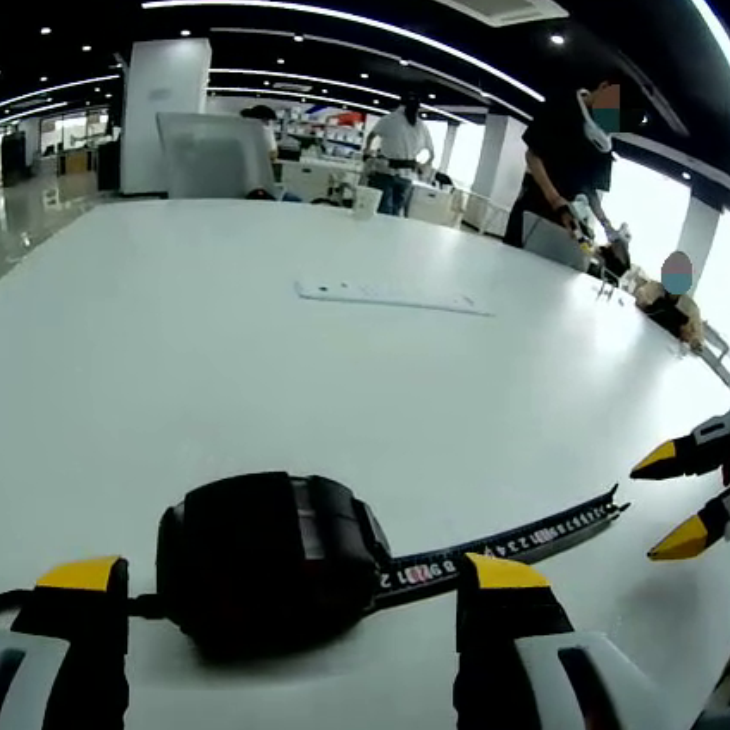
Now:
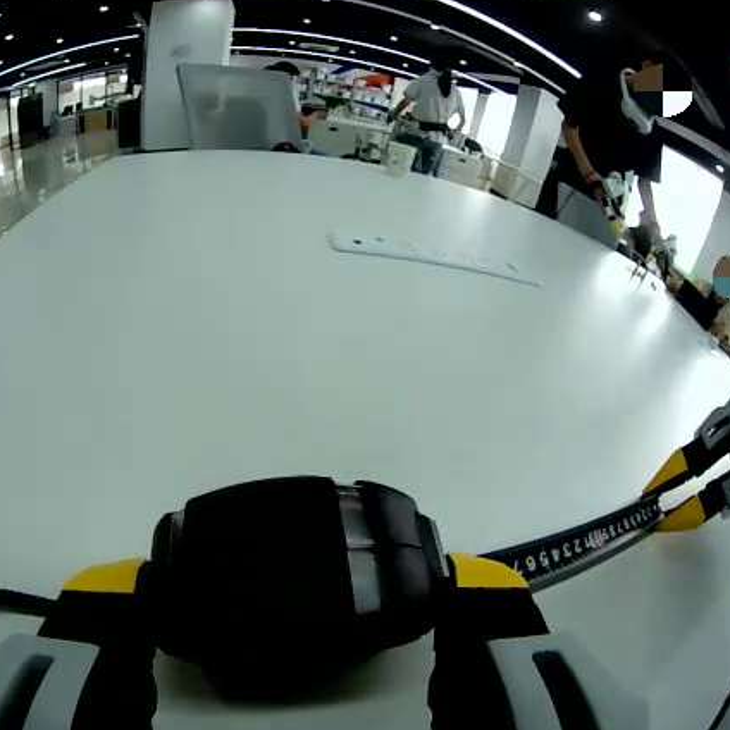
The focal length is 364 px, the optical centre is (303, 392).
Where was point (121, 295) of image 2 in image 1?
[112, 342]
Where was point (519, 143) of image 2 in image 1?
[488, 173]
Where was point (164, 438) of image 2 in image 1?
[157, 464]
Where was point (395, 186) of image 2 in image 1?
[361, 231]
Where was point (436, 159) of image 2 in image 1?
[406, 195]
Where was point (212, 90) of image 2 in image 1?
[190, 138]
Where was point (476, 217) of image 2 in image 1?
[438, 256]
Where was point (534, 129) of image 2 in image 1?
[502, 158]
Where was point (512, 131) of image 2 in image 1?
[481, 161]
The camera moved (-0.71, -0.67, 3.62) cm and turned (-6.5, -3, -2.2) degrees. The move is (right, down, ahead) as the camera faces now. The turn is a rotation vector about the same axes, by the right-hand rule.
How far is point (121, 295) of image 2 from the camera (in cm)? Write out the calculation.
In image 1: (112, 342)
Lens distortion: too large to triangulate
Estimated depth ~ 26.6 cm
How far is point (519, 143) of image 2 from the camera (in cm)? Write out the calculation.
In image 1: (488, 173)
Lens distortion: too large to triangulate
Estimated depth ~ 385.6 cm
